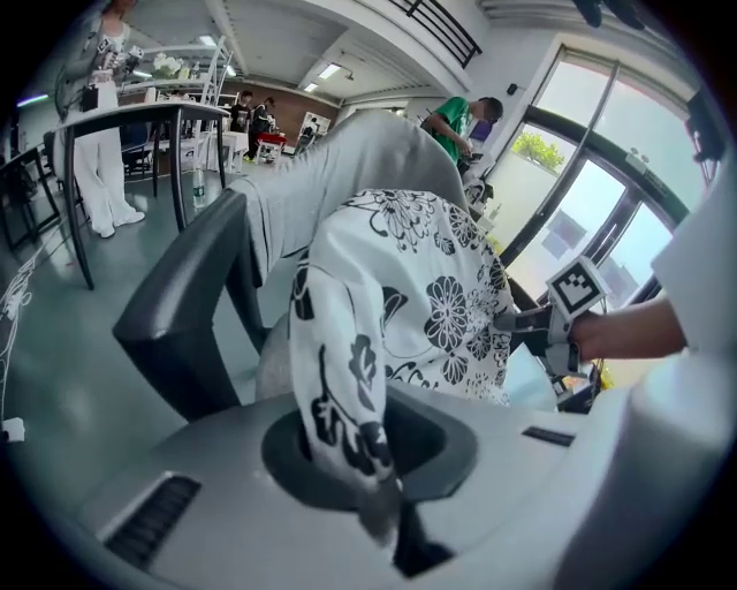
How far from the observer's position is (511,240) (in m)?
1.893

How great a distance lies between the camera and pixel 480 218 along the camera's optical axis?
1.276 meters

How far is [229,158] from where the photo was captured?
1.883 meters

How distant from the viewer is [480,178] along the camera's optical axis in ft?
5.731

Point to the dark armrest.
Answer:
[190,307]

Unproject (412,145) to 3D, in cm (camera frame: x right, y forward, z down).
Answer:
(9.1, 27.1, -29.4)

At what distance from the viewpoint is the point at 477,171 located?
1.711 meters

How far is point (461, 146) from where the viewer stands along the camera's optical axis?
102.2 centimetres

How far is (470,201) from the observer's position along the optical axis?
1611 mm

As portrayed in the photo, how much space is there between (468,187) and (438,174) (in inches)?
84.74

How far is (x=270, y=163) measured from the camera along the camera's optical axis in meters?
3.794

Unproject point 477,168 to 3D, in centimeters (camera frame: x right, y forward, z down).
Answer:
(141.9, 170.6, -163.1)

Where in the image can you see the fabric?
[344, 380]
